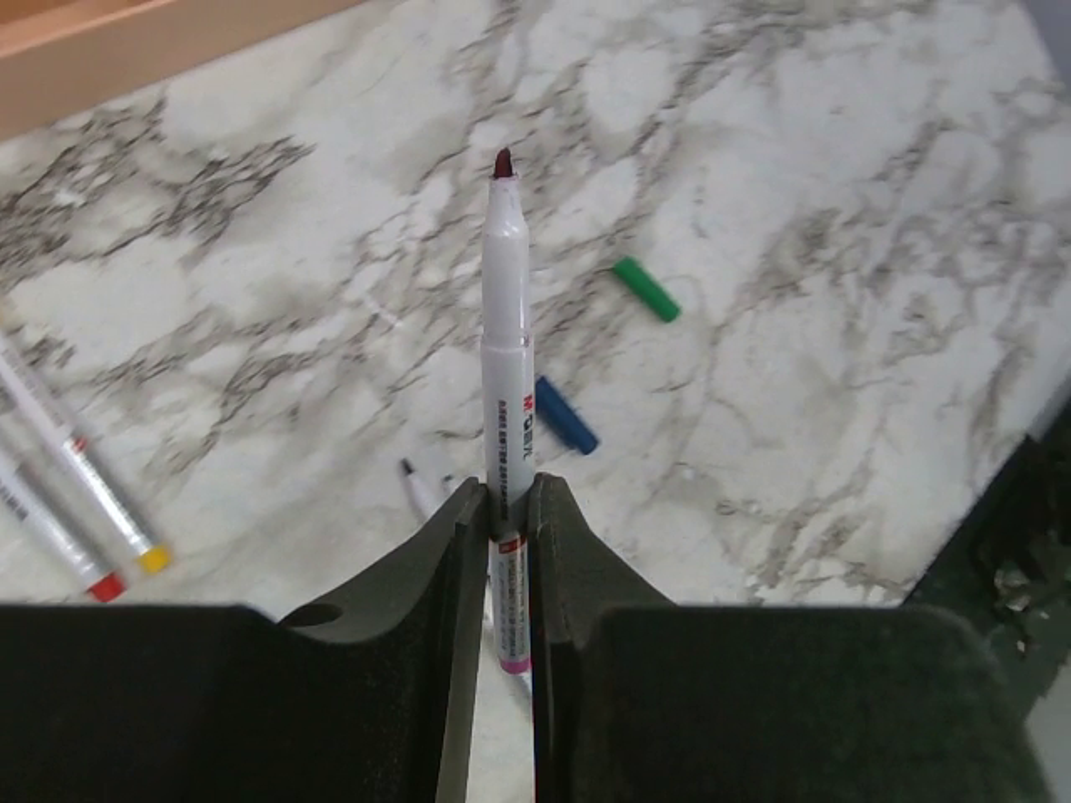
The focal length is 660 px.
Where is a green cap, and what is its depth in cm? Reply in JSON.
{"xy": [630, 271], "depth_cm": 32.5}
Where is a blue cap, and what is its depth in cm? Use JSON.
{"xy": [553, 409], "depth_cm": 29.9}
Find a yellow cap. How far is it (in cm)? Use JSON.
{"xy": [154, 561], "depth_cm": 23.1}
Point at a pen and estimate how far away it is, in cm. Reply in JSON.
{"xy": [504, 271], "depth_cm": 10.9}
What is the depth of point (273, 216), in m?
0.269
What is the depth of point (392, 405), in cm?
27.9
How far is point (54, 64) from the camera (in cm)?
21.9
